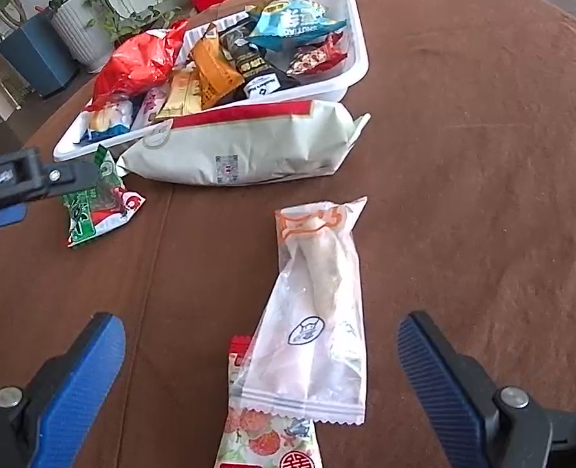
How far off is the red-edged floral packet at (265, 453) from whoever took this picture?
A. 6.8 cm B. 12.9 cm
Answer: B
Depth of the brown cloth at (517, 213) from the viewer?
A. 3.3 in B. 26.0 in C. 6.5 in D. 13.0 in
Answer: C
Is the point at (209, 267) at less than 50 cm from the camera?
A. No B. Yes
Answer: B
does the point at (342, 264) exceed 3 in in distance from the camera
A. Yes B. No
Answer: A
